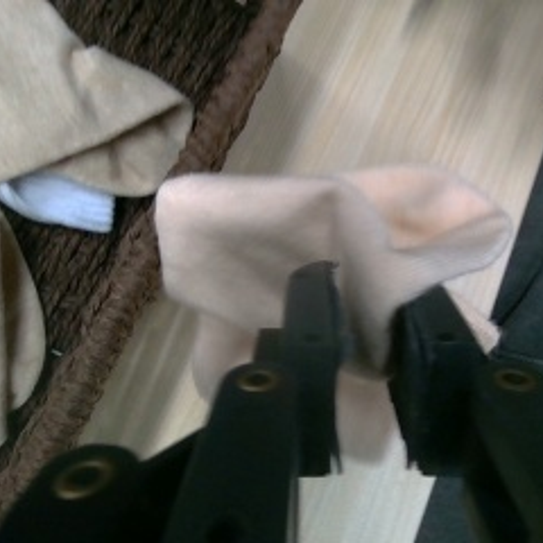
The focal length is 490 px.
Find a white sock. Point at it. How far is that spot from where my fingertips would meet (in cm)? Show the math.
Where the fingertips would meet: at (354, 304), depth ≈ 11.4 cm
White sock: at (41, 195), depth ≈ 20.2 cm
Forward = object depth - fingertip depth = 20.2 - 11.4 = 8.8 cm
Right of the fingertips ≈ -12.2 cm
Down from the fingertips ≈ -3.9 cm
Straight-line distance = √(forward² + right² + down²) = √(8.8² + (-12.2)² + (-3.9)²) = 15.5 cm
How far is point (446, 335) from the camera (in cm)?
8.0
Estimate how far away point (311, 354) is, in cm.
7.7
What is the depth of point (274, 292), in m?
0.131
